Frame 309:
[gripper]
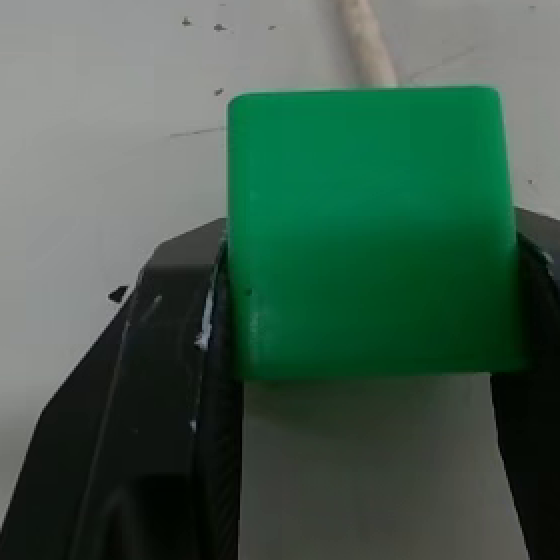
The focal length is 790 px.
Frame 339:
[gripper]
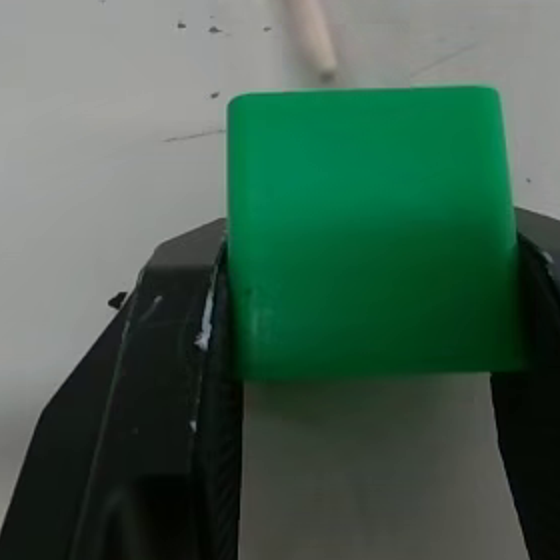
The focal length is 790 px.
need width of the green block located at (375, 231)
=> 2.9 centimetres
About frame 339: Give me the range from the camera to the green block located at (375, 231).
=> 7.8 centimetres
